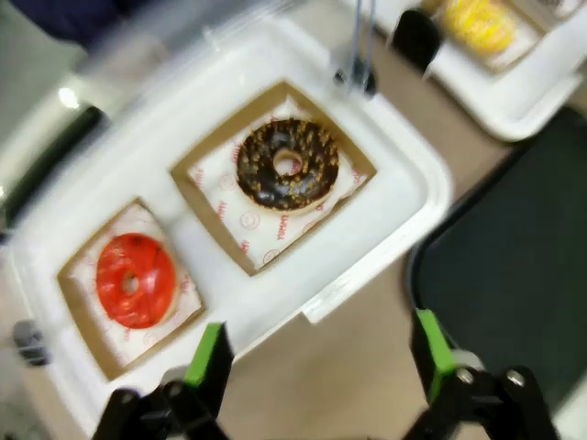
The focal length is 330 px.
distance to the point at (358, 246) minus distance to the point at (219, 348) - 6.8 inches
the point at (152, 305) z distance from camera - 10.7 inches
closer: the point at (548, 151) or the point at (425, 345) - The point at (425, 345)
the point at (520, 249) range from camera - 11.2 inches
